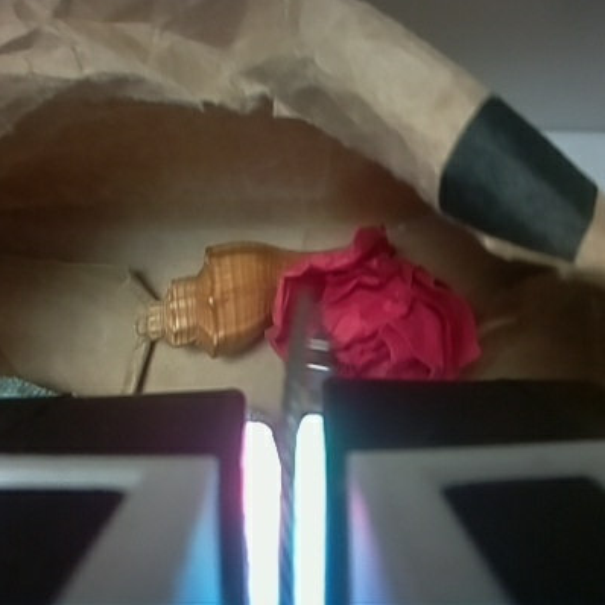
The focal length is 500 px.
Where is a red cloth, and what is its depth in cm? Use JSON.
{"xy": [395, 324], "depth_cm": 13.1}
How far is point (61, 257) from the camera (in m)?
0.180
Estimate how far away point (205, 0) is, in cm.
8.8
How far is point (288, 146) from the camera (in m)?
0.158
